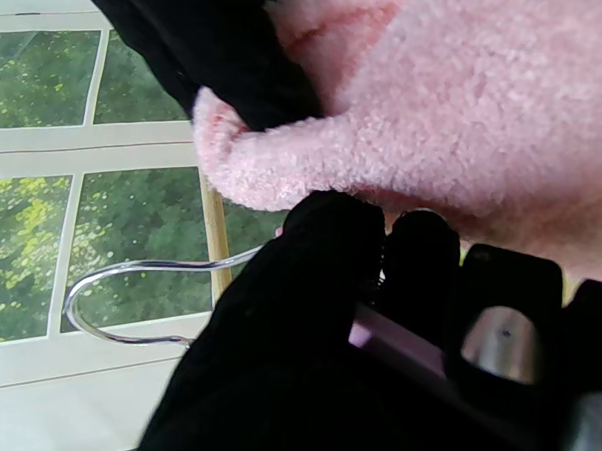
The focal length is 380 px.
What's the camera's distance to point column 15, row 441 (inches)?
From the viewpoint of this photo, point column 15, row 441 is 18.3 inches away.
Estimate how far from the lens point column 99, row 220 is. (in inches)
Along the camera's viewing axis, point column 99, row 220 is 21.7 inches out.
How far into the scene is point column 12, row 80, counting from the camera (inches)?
Point column 12, row 80 appears at a camera distance of 24.6 inches.
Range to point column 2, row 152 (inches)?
The distance between the lens and point column 2, row 152 is 22.7 inches.
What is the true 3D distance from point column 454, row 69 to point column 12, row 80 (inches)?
The segment joining point column 454, row 69 and point column 12, row 80 has a length of 28.7 inches.
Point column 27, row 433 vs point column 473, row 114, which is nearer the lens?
Of point column 27, row 433 and point column 473, row 114, the lower depth value goes to point column 473, row 114.
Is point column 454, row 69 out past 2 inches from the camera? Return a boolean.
True
